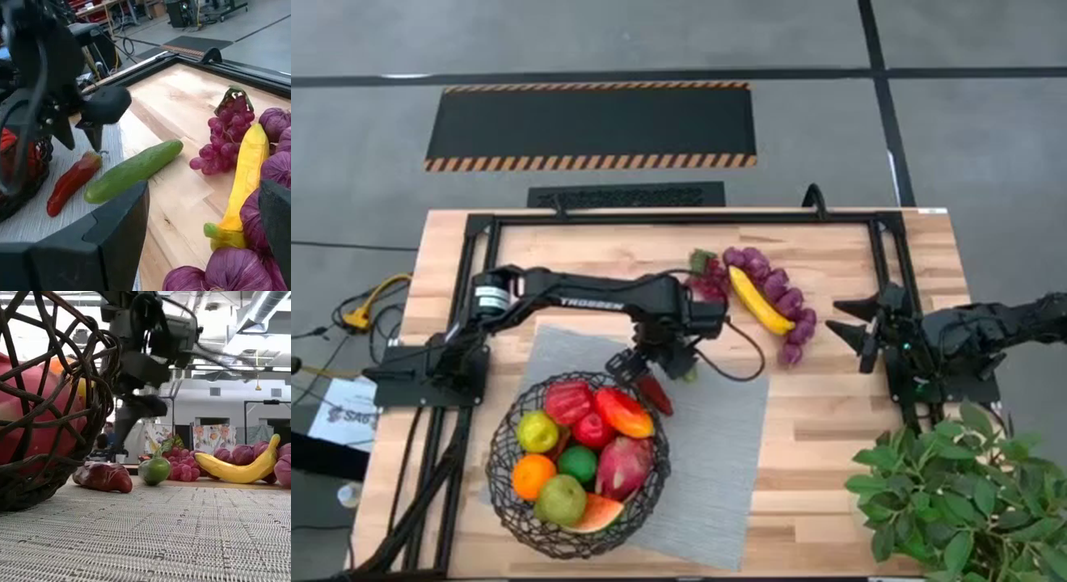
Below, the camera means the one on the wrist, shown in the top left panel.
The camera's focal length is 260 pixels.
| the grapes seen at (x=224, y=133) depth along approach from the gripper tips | 0.251 metres |
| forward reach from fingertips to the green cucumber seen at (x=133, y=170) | 0.250 metres |
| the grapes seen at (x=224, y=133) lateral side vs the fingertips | Right |
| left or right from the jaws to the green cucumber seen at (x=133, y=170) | Left |
